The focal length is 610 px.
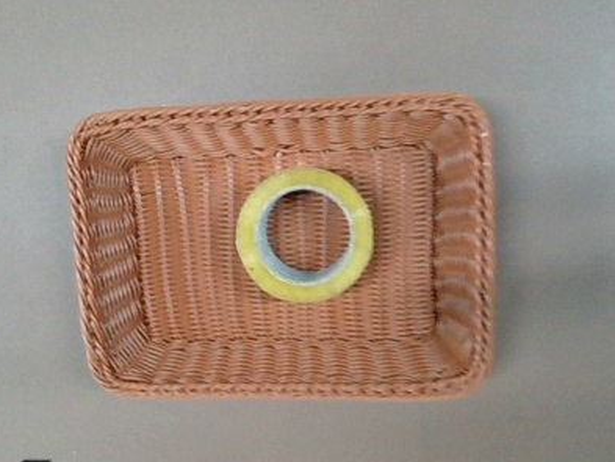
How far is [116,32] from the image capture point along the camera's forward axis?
0.555 m

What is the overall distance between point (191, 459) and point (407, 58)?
42.7 centimetres

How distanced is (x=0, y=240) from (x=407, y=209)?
39.1 cm

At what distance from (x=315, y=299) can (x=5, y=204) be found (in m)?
0.318

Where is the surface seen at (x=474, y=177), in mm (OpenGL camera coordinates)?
(129, 41, -483)

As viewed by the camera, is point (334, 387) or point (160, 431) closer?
point (334, 387)

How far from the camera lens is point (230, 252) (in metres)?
0.560

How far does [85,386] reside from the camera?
58.4 centimetres

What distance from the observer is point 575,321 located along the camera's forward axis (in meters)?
0.547

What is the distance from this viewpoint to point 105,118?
0.499 meters

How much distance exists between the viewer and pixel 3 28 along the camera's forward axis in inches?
22.09

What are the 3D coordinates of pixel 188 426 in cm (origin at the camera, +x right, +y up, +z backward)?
(-11.7, -19.3, -58.0)

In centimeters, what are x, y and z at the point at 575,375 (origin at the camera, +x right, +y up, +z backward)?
(24.0, -13.0, -55.1)

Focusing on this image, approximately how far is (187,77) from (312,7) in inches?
4.99

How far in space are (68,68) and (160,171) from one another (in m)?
0.130

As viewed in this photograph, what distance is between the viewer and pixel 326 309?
0.558m

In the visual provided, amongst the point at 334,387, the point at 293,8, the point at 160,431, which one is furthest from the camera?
the point at 160,431

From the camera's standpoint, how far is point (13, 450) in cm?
59.4

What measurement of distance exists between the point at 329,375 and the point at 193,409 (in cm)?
15.1

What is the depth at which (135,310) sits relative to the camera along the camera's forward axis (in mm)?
565

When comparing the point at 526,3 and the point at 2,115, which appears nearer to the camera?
the point at 526,3

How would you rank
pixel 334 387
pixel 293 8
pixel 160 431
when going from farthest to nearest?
pixel 160 431
pixel 293 8
pixel 334 387

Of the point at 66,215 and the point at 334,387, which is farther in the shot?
the point at 66,215
